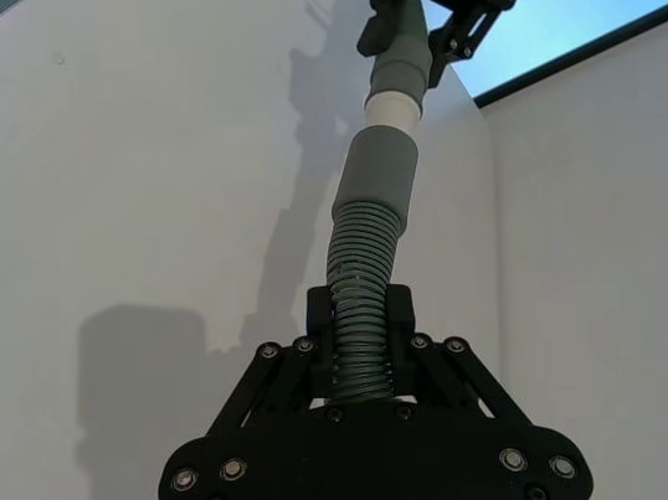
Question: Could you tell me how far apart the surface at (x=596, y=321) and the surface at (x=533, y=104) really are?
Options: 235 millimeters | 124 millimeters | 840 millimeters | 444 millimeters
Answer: 444 millimeters

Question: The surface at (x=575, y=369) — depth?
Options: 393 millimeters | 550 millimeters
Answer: 550 millimeters

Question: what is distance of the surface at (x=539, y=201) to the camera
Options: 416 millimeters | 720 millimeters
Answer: 720 millimeters

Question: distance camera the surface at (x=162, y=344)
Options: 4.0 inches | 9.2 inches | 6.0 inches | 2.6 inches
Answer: 9.2 inches

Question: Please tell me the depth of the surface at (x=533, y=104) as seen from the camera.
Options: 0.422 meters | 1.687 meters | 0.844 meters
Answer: 0.844 meters

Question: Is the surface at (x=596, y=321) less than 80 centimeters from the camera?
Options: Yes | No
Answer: Yes

